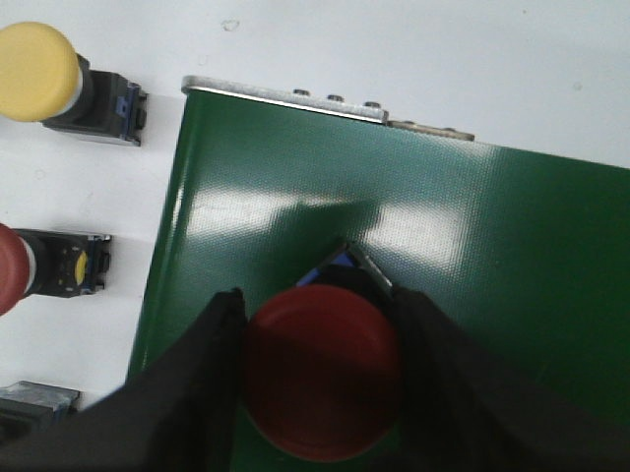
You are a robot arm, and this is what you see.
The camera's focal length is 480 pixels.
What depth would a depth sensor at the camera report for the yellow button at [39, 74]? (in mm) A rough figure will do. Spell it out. one hundred eighty-two millimetres
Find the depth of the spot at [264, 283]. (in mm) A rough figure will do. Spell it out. one hundred eighty-one millimetres
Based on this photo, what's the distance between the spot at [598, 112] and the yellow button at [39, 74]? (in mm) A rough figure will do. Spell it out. two hundred fifty-five millimetres
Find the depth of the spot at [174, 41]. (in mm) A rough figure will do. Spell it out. two hundred fifty-seven millimetres
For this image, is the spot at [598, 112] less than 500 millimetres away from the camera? yes
